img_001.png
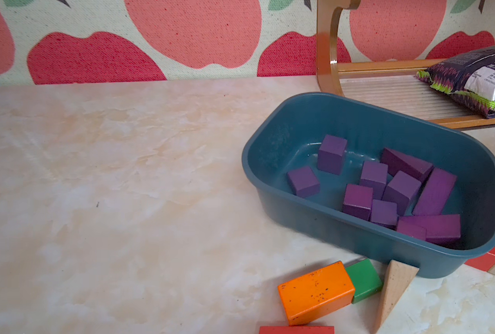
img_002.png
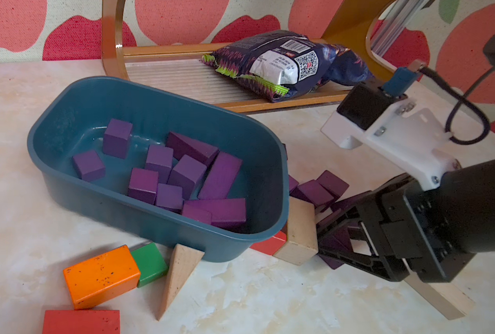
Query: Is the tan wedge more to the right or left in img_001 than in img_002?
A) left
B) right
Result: B)
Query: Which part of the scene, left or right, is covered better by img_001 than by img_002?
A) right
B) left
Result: B)
